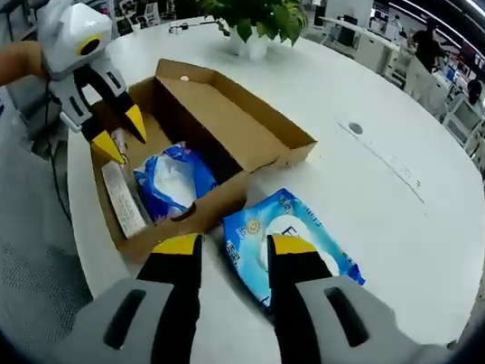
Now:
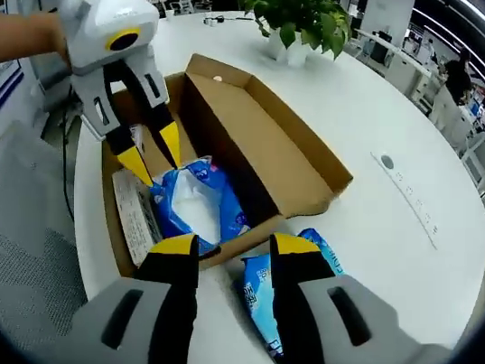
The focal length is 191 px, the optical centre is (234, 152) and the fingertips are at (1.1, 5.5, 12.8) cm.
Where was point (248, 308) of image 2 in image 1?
[234, 266]
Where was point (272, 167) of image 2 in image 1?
[235, 139]
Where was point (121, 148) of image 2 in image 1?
[94, 134]
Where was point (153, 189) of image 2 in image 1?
[137, 176]
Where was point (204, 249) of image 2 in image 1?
[183, 212]
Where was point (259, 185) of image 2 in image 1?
[224, 152]
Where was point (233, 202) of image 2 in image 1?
[206, 174]
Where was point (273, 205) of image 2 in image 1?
[237, 165]
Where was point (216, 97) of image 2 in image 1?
[184, 93]
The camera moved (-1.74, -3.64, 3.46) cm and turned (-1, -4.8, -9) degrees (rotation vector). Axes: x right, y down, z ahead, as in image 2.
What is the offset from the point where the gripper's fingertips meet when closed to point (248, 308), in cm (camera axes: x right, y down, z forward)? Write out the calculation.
In image 1: (234, 266)
Lens distortion: too large to triangulate
Depth ≈ 13.8 cm
Right of the camera ≈ 1.4 cm
Down from the camera ≈ 15.1 cm
Offset = (right, down, depth) - fingertips = (1.4, 15.1, 13.8) - (1.1, 5.5, 12.8) = (0.3, 9.6, 1.0) cm
Would the fingertips close on that exact spot? no
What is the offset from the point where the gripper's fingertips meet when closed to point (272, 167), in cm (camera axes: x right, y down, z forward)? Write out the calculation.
In image 1: (235, 139)
Lens distortion: small
With the camera's turn undone = (235, 139) rotated by (1, 4.8, 9) degrees = (253, 137)
Parallax in y = 137 - 167 = -30 px
Pixels from centre = 137 - 152 = -15 px
Depth = (focal length · move down - pixels from centre · move ahead) / parallax = (191 · (-3.64) - (-15) · 3.46) / (-30) = (-695.24 - (-51.9)) / (-30) = -643.34 / (-30) = 21.4 cm
Right of the camera ≈ 4.4 cm
Down from the camera ≈ 1.8 cm
Offset = (right, down, depth) - fingertips = (4.4, 1.8, 21.4) - (1.1, 5.5, 12.8) = (3.3, -3.7, 8.6) cm
Would the fingertips close on that exact spot? no
